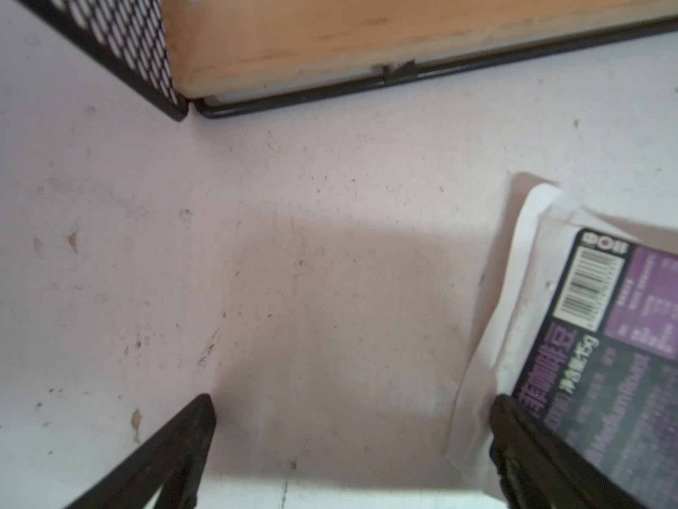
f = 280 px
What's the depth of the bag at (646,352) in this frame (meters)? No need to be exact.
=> around 0.08 m
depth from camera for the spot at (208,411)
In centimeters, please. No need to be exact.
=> around 9 cm
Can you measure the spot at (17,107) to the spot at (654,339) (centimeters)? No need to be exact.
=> around 22 cm
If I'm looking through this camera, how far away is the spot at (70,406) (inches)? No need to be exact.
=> around 4 in
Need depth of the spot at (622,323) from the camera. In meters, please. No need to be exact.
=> around 0.09 m
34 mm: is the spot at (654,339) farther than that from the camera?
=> yes
